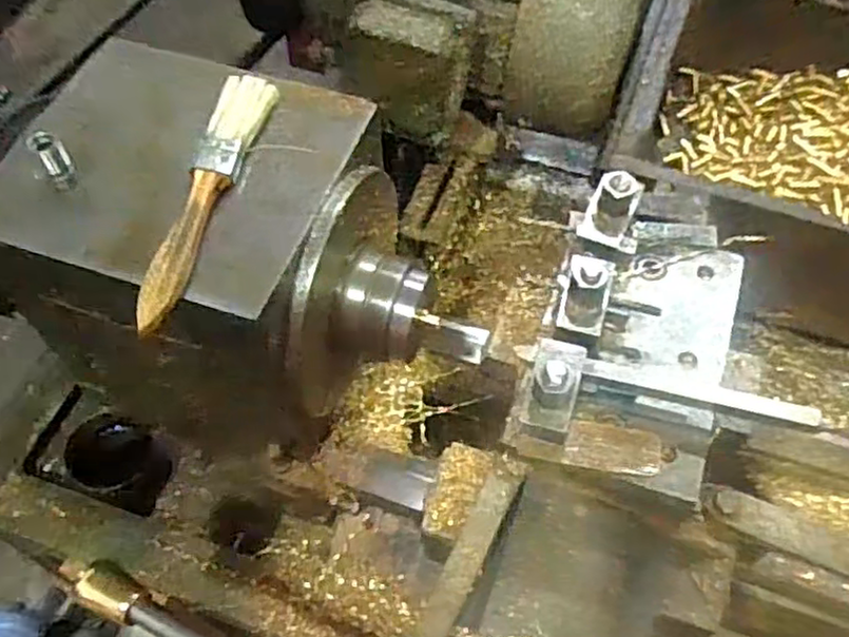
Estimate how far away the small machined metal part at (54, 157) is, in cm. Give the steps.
Edge pixels: (36, 131), (70, 188)
Actual size across the view ≈ 3.3 cm
Apparent size = √((70 − 36)² + (188 − 131)²) = 66 px
Focal length ≈ 730 px
Depth = focal length × actual size / apparent size = 730 × 3.3 / 66 = 36.5 cm
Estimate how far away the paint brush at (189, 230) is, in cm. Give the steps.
Edge pixels: (258, 77), (136, 330)
Actual size across the view ≈ 14.0 cm
Apparent size = √((258 − 136)² + (330 − 77)²) = 281 px
Depth = focal length × actual size / apparent size = 730 × 14.0 / 281 = 36.4 cm
